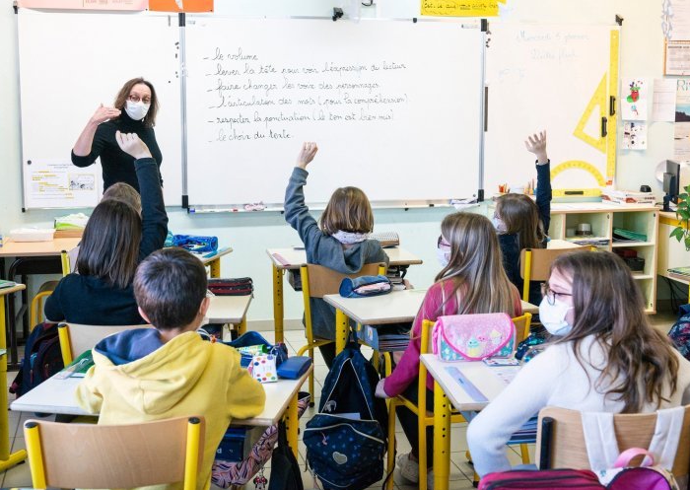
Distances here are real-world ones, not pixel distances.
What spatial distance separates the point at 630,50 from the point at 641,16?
0.26m

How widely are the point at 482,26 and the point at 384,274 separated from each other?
8.37 feet

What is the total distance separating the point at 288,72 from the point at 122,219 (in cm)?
287

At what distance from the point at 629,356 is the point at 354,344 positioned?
1.57 metres

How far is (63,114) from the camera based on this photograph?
5.27 m

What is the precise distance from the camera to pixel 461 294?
2887mm

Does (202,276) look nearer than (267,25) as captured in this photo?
Yes

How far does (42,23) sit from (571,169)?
3680mm

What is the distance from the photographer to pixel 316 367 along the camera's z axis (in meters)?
4.84

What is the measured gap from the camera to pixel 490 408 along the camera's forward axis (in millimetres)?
1949

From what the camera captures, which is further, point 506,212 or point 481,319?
point 506,212

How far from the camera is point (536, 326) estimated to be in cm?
369

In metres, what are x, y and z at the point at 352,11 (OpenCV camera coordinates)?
(0.05, -1.54, 5.52)

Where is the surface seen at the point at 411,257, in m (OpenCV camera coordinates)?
(0.35, 0.07, 4.47)

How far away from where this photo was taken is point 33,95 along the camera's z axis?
5223 millimetres

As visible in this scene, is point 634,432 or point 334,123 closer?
point 634,432

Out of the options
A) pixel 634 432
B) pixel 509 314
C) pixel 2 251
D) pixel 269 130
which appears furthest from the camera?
pixel 269 130

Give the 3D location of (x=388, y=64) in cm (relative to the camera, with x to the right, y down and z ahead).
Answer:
(29, -121, 563)

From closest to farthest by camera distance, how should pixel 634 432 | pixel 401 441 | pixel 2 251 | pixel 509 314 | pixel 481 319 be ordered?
pixel 634 432
pixel 481 319
pixel 509 314
pixel 401 441
pixel 2 251

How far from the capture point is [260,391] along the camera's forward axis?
6.97ft

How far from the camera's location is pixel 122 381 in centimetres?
191

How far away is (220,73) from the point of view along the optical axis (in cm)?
542

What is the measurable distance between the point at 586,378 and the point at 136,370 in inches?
39.6
